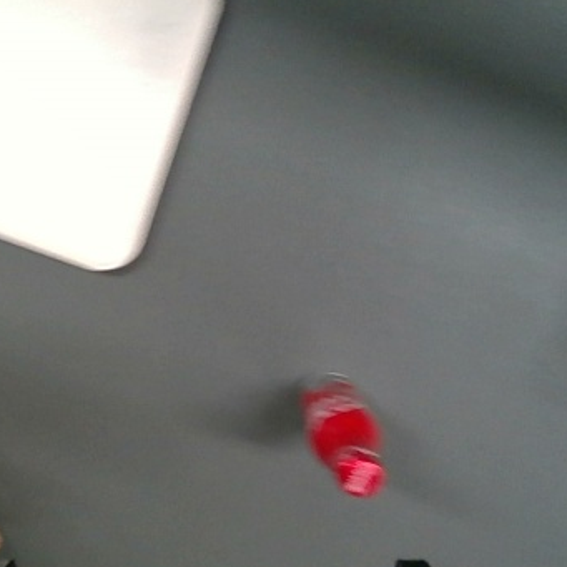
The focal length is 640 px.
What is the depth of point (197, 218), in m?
0.57
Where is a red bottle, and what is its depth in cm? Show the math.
Position in the image: (340, 423)
Opposite edges: (318, 454), (374, 418)
Apparent size = √((374 - 318)² + (454 - 418)²) = 67 px
Physical size ≈ 4.9 cm
Distance = focal length × physical size / apparent size = 640 × 4.9 / 67 = 46.8 cm
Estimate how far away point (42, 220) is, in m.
0.57
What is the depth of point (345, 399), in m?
0.51
